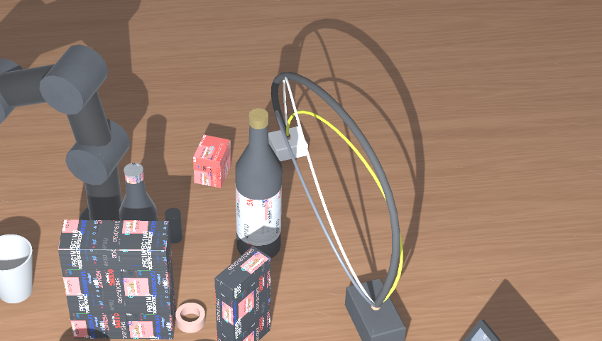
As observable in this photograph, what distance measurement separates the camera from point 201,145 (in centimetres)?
211.5

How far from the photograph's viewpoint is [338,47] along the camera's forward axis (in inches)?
95.82

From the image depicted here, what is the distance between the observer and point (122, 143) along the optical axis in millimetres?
1909

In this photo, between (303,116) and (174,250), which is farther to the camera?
(303,116)

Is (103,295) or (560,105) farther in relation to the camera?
(560,105)

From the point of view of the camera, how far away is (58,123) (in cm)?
224.5

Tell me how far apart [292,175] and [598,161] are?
0.575 m

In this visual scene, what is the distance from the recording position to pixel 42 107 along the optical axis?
7.471 ft

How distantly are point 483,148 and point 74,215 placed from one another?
76.8 centimetres

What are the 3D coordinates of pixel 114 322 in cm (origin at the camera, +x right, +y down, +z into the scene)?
(-29.4, 24.0, 185.5)

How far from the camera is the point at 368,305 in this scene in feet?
6.177

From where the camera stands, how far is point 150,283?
5.867 ft

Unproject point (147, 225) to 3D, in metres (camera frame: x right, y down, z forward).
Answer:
(-0.231, 0.083, 1.772)

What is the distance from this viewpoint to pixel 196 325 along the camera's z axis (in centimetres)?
188.7

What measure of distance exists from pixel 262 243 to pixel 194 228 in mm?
148

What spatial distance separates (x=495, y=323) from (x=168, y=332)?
1.746 feet

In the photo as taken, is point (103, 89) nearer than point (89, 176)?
No

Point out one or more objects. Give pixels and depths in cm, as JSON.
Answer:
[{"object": "bottle", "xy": [258, 190], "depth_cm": 188.9}]
